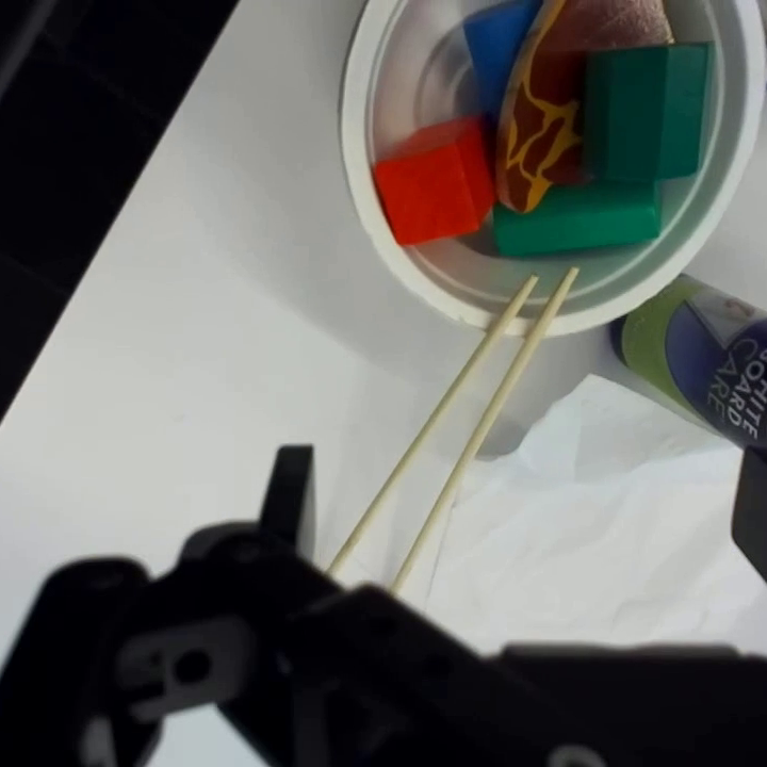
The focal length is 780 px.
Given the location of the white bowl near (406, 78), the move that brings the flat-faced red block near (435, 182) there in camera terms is 0.8 cm left, 5.4 cm up and 5.0 cm forward.
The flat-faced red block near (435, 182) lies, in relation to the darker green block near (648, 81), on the left side of it in the image.
